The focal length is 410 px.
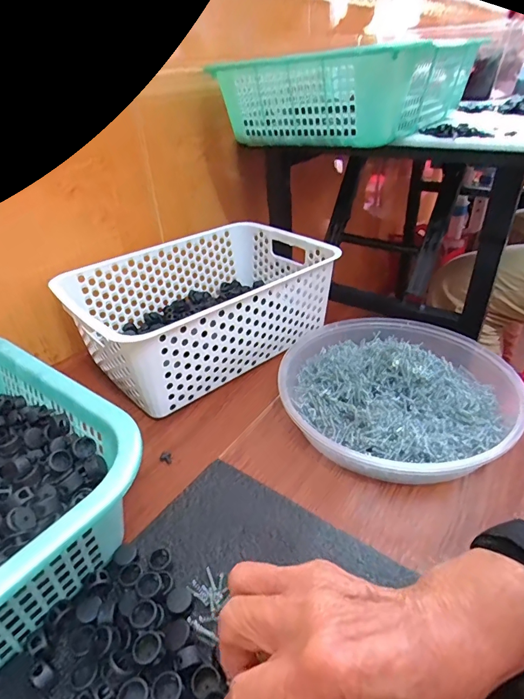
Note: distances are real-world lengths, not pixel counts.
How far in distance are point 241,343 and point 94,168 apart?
28.6 cm

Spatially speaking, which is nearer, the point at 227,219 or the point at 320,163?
the point at 227,219

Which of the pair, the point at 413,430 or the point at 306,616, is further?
the point at 413,430

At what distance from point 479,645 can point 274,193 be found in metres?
0.662

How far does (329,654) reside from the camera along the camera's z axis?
0.557ft

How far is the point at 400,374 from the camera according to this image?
1.423 ft

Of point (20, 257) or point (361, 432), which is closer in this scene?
point (361, 432)

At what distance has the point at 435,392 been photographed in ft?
1.410

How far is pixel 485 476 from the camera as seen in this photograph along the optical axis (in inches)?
14.27

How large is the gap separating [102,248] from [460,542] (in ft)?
1.692

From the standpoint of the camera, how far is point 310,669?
0.167 meters

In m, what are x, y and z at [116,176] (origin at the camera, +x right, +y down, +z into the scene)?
(-0.185, -0.220, 0.528)

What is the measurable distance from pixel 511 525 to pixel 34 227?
51.7 centimetres

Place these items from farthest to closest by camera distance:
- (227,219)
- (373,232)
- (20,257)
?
(373,232), (227,219), (20,257)

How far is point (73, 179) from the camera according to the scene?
0.489m

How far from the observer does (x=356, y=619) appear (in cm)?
18.5

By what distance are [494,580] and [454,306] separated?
649 millimetres

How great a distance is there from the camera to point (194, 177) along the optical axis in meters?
0.645

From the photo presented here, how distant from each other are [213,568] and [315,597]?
12.6 centimetres

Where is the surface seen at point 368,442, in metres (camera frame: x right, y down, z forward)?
(0.096, 0.084, 0.375)

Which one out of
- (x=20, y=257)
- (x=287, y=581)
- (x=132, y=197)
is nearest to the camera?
(x=287, y=581)

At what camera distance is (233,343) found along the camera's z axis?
1.476ft

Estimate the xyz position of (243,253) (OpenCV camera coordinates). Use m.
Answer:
(-0.028, -0.148, 0.638)
